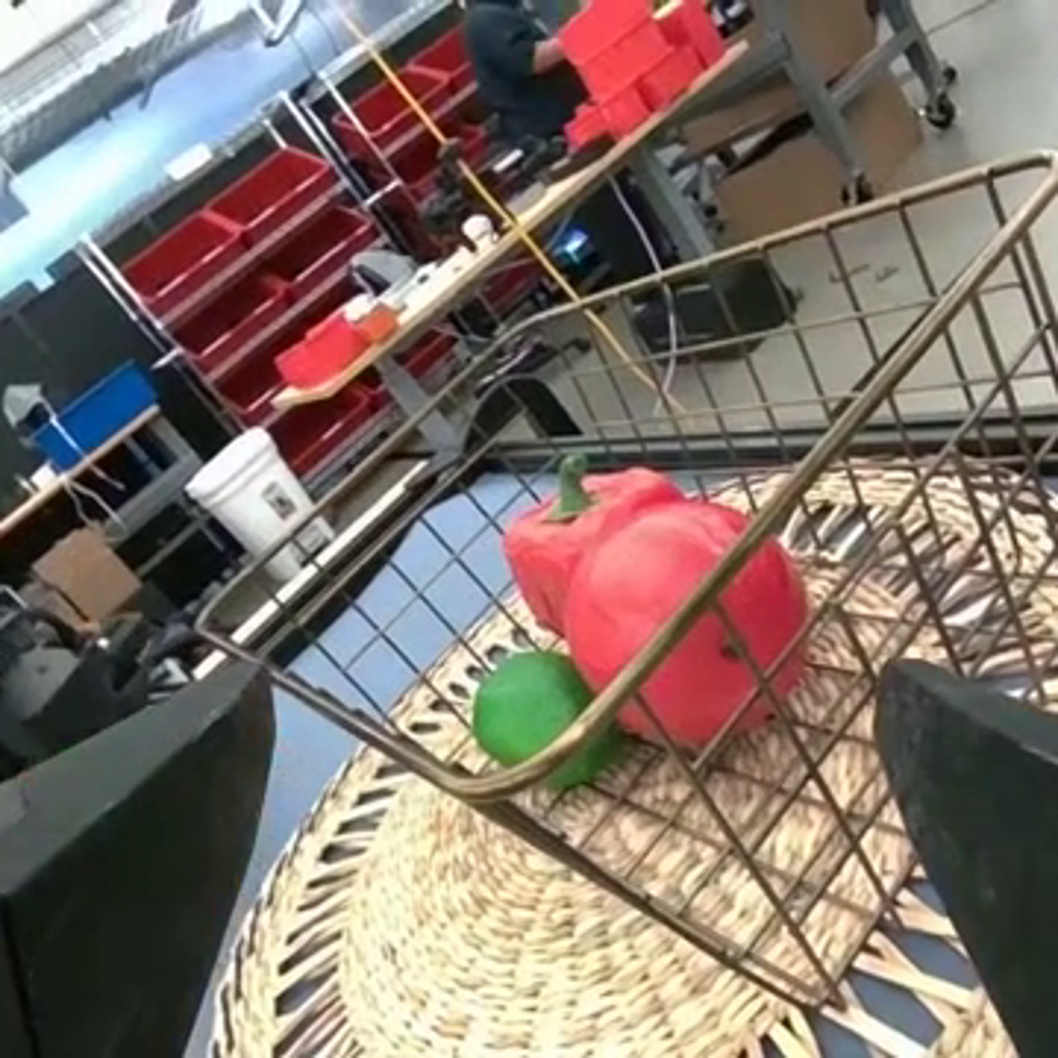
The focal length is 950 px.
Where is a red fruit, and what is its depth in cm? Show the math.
Pixel: (551, 539)
Edges: (520, 592), (633, 469)
Size in pixels = √((633 − 520)² + (592 − 469)²) = 167 px
Physical size ≈ 6.9 cm
Depth = focal length × physical size ÷ size in pixels = 950 × 6.9 ÷ 167 = 39.3 cm
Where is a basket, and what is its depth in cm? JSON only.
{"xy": [859, 412], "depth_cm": 19.2}
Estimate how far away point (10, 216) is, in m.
4.31
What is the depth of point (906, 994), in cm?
22.3
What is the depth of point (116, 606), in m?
3.74
